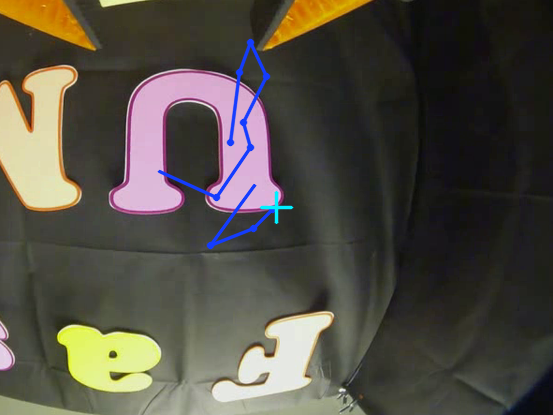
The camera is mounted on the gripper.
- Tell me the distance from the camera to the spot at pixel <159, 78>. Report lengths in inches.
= 19
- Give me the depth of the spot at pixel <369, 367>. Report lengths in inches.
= 28
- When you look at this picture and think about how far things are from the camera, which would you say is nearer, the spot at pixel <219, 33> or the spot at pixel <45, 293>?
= spot at pixel <45, 293>
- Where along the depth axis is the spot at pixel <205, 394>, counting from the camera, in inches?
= 24
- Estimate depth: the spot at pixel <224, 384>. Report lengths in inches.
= 25
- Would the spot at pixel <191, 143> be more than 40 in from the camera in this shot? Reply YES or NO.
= NO.
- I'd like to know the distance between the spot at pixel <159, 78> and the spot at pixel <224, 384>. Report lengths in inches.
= 31
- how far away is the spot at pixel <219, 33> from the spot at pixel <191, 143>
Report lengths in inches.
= 11
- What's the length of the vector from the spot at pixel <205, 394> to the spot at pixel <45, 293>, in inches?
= 19
